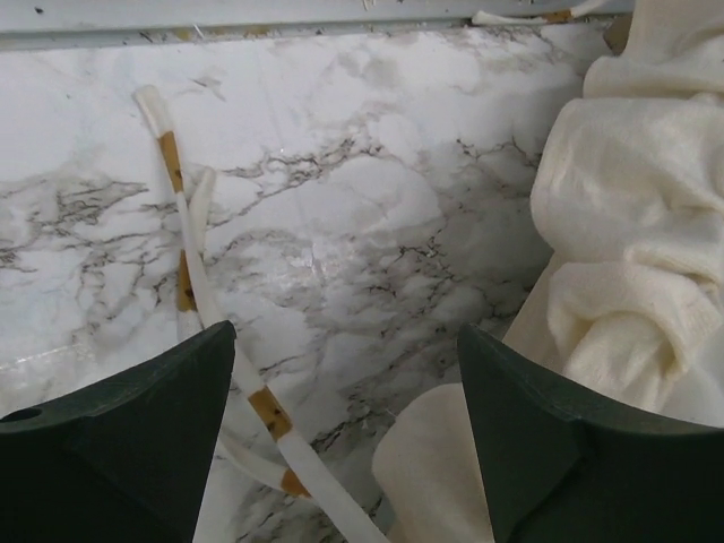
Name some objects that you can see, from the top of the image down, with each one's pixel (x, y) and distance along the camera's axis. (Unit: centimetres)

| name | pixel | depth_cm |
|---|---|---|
| cream cloth | [628, 198] | 20.9 |
| white plastic tube | [276, 476] | 23.9 |

